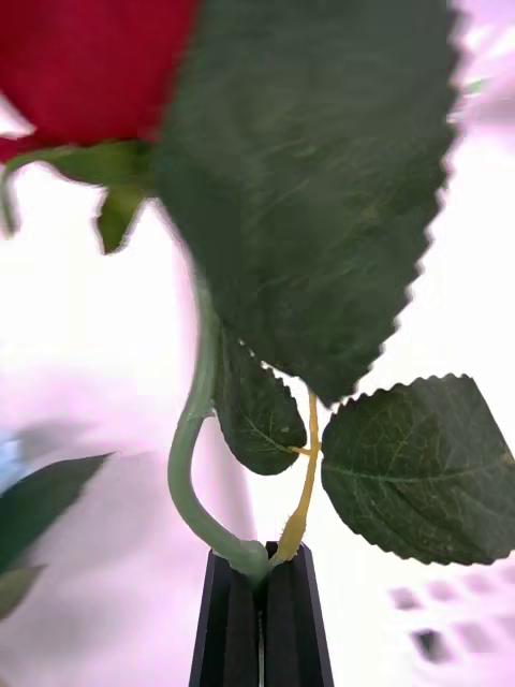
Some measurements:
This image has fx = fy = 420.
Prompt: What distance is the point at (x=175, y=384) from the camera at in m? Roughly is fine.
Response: approx. 0.30 metres

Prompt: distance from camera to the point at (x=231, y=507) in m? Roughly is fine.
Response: approx. 0.30 metres

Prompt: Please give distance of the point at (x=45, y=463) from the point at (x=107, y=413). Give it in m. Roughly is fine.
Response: approx. 0.06 metres

